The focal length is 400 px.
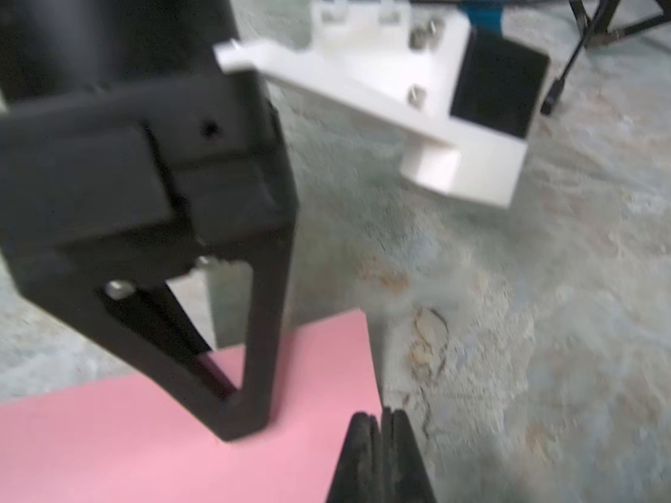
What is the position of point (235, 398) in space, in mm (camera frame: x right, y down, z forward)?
(-30, 42, 135)

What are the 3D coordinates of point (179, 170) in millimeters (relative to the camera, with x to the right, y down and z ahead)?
(-29, -15, 78)

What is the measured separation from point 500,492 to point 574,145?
0.662 ft

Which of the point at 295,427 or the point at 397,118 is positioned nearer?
the point at 397,118

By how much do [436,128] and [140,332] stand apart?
97mm

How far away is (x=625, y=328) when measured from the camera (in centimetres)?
16.7

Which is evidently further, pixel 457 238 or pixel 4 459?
pixel 457 238

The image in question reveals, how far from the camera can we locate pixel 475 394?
0.153 m

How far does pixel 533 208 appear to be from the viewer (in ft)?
0.693

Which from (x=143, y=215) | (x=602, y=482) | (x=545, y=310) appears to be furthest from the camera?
(x=545, y=310)

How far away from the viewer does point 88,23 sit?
8.3 centimetres

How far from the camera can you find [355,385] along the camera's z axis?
0.500ft

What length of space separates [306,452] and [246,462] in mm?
19

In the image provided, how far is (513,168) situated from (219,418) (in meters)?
0.118

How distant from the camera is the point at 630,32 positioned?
295 millimetres

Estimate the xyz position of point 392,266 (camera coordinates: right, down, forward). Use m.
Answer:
(0.027, 0.006, 0.186)

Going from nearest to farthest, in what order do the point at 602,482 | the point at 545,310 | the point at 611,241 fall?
the point at 602,482 → the point at 545,310 → the point at 611,241

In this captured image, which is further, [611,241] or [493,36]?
[611,241]

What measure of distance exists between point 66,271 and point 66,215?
1.24 inches

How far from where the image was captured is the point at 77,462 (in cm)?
14.0

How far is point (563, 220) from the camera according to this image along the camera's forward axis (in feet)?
0.674

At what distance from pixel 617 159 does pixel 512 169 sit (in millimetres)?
171

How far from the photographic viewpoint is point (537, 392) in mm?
153
